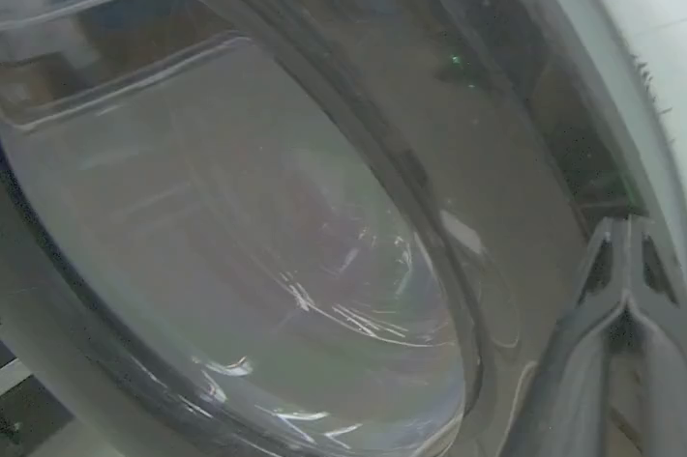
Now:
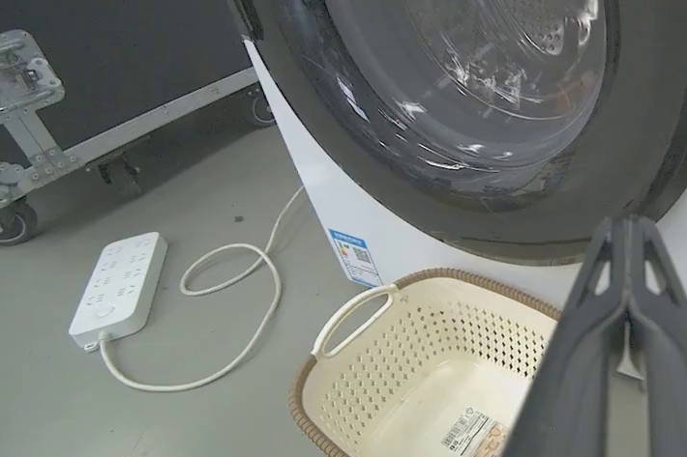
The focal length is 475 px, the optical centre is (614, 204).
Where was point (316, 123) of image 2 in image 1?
[100, 429]
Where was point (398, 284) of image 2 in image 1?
out of view
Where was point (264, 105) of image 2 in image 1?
hidden
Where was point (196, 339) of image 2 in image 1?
out of view
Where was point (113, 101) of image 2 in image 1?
out of view
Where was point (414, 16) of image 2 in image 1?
[203, 257]
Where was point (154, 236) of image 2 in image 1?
out of view
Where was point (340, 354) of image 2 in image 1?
out of view
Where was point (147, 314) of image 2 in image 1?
out of view
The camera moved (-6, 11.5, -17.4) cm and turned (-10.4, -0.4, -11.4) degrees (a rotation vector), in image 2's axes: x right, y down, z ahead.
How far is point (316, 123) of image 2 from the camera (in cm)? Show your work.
Match in image 1: (100, 429)
Lens distortion: too large to triangulate
Depth by eye ≈ 50.8 cm
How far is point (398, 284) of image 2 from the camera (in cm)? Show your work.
Match in image 1: out of view, so can't triangulate
Depth by eye ≈ 58.7 cm
